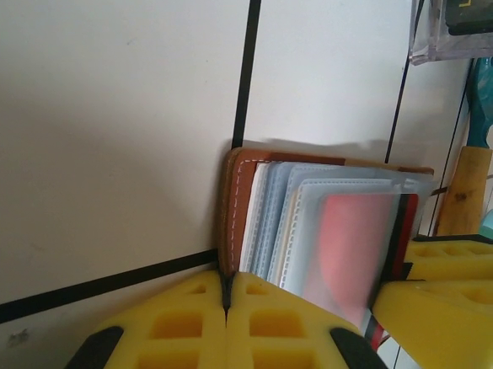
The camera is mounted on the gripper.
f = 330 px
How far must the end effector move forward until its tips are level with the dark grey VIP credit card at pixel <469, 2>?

8.6 centimeters

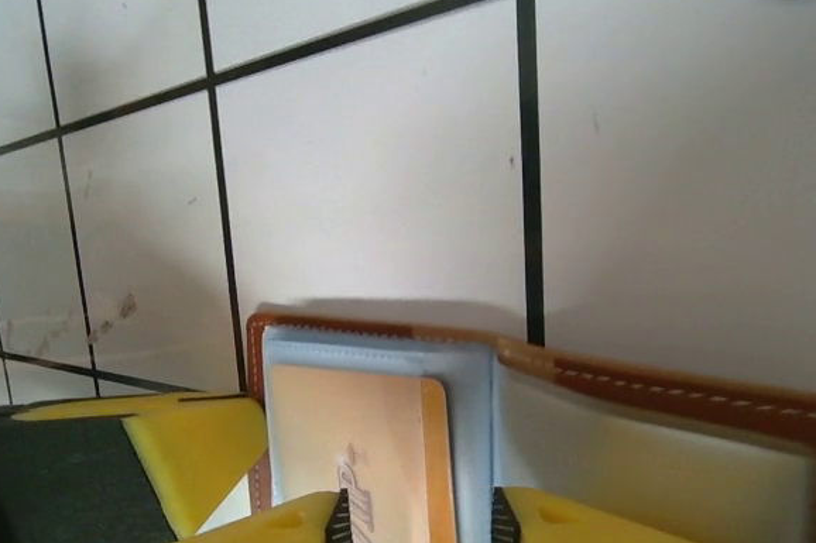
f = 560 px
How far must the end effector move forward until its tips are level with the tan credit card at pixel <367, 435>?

3.6 centimeters

